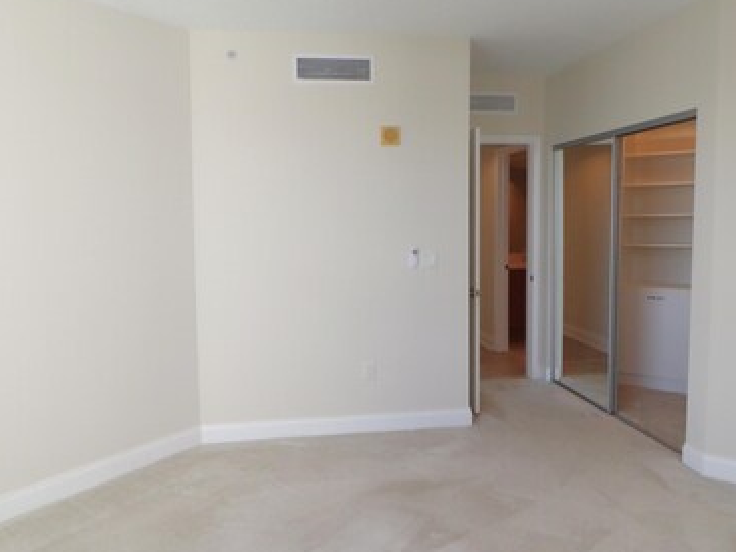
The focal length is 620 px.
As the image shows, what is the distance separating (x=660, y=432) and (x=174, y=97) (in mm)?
3723

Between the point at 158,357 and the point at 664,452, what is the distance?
308cm

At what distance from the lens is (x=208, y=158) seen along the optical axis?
12.5ft

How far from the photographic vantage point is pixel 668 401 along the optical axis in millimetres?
4726

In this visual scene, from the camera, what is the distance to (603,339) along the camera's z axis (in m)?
6.12

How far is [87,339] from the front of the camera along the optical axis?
3.28 meters

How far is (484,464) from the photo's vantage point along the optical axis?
11.6 feet

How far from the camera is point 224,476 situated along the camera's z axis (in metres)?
3.40

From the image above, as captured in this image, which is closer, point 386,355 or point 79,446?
point 79,446

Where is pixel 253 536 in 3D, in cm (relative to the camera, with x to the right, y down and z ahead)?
(-52, 117, 272)

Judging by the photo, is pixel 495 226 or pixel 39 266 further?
pixel 495 226

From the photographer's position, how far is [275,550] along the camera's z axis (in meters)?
2.60

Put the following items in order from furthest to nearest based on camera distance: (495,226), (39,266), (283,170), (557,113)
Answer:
1. (495,226)
2. (557,113)
3. (283,170)
4. (39,266)

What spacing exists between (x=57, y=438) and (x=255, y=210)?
5.60ft

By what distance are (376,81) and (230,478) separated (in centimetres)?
255

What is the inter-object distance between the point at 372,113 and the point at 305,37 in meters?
0.62

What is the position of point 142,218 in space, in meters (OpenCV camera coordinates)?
(-1.31, -0.33, 3.53)

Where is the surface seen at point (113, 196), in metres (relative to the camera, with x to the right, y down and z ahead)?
(-1.41, -0.44, 3.38)

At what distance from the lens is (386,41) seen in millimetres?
3919

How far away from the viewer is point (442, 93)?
13.2 feet

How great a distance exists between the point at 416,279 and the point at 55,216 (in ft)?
7.16

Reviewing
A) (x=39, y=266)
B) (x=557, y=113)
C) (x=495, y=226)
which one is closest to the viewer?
(x=39, y=266)

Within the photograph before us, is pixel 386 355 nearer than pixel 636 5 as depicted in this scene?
No
